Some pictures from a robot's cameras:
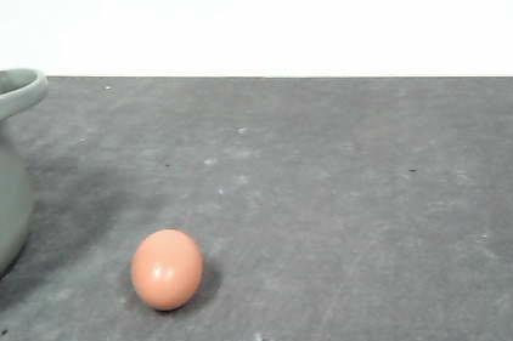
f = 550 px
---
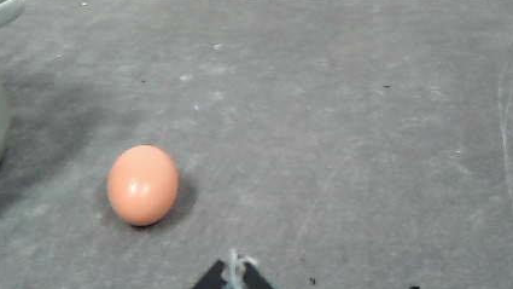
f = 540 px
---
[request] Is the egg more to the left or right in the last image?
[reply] Left
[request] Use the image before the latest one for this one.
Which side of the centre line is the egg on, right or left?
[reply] Left
